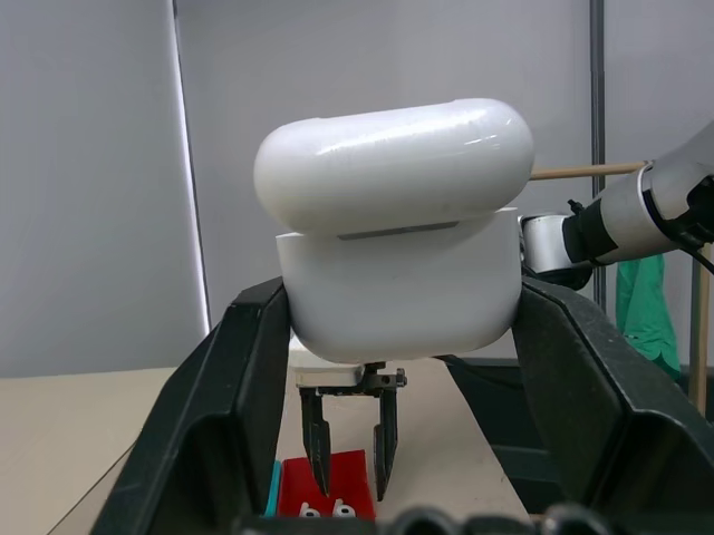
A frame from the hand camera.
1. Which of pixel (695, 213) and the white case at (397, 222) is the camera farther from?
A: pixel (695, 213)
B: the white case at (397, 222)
A
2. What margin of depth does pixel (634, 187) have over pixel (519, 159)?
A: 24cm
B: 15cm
A
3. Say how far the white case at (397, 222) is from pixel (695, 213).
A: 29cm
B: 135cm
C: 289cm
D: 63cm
A
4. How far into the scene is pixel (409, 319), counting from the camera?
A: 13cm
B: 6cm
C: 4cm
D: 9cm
D
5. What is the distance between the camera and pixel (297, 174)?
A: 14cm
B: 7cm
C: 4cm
B
